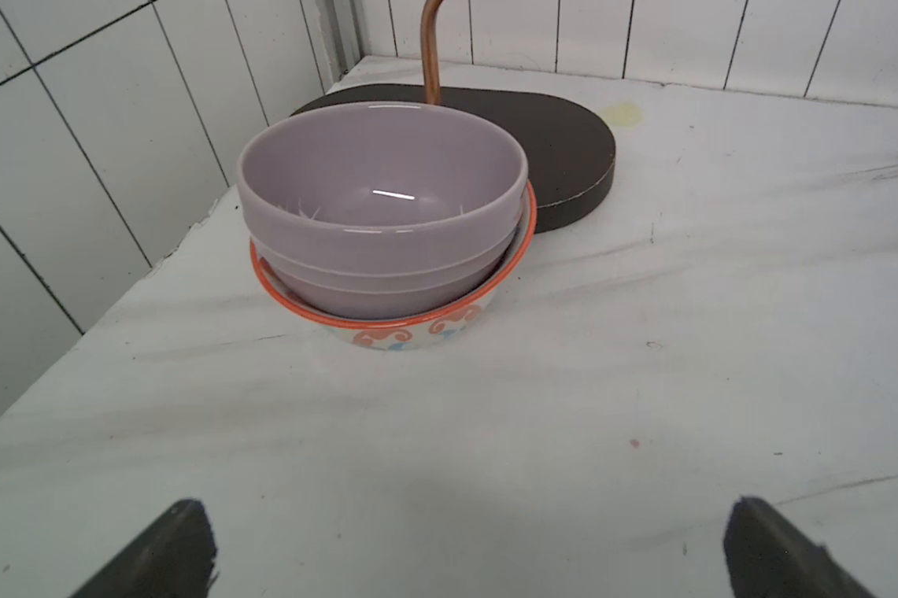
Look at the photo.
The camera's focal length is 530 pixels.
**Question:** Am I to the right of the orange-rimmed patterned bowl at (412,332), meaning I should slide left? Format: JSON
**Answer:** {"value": true}

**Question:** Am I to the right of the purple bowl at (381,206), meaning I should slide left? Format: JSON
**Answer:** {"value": true}

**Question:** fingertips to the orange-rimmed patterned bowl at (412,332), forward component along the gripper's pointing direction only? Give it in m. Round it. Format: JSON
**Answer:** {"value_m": 0.09}

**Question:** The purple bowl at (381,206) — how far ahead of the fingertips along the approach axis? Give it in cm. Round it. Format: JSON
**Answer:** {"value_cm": 17}

